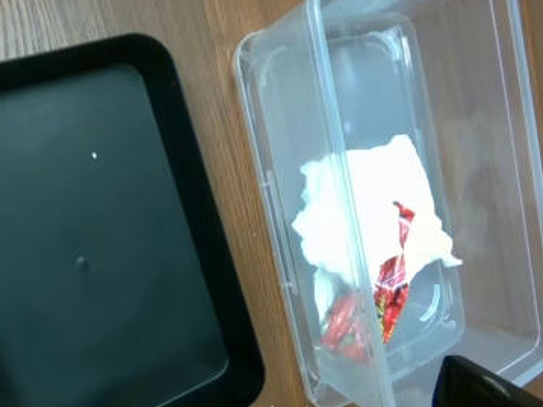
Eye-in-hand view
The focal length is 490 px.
the empty black tray at 65,238-to-point at 419,359 depth gap (cm):
15.7
the point at 64,194 vs the point at 442,182 closest:
point at 64,194
more distant of the point at 457,47 / the point at 333,153:
point at 457,47
the point at 83,29 distance from viewpoint (cm):
32.1
distance camera to the point at 245,83 (cm):
38.8
